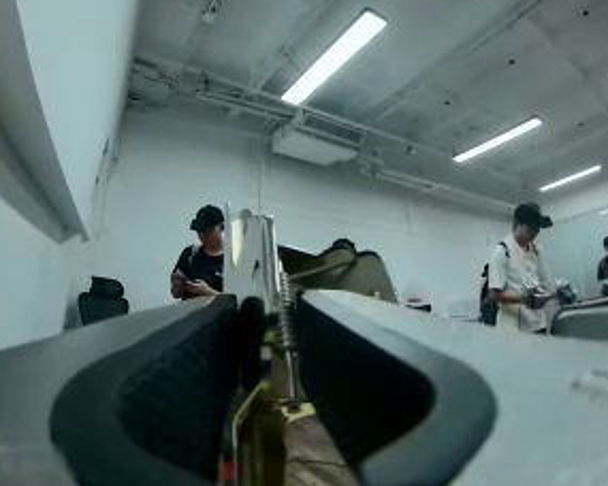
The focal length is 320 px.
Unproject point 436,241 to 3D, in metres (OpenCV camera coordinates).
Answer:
(2.043, 0.050, 5.070)

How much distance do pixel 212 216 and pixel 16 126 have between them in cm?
137.4

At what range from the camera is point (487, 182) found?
551.0 cm

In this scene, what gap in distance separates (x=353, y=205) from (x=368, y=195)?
32.7cm

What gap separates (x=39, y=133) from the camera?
25.29 inches

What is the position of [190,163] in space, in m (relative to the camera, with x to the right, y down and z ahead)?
(-1.205, -0.812, 3.235)

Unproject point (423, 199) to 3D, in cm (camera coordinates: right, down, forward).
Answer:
(189.9, -62.2, 508.9)

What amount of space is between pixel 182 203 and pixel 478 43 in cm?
330.8

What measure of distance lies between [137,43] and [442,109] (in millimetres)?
3737

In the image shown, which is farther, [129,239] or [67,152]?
[129,239]

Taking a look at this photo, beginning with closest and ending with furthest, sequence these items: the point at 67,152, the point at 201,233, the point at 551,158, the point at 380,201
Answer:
the point at 67,152
the point at 201,233
the point at 380,201
the point at 551,158

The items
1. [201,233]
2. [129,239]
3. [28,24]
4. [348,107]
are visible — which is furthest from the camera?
[348,107]

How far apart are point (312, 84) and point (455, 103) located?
240.5 centimetres

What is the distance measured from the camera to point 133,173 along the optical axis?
2908 millimetres

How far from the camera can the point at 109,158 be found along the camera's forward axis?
2.610 metres

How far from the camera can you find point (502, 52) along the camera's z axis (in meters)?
2.833

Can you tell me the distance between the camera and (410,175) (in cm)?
425.2

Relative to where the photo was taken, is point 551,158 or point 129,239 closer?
point 129,239

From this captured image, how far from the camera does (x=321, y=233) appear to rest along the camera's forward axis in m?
4.010

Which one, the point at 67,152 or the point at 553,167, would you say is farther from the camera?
the point at 553,167

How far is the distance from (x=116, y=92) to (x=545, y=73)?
4.595 meters

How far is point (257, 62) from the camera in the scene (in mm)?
2660

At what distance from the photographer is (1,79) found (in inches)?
16.49
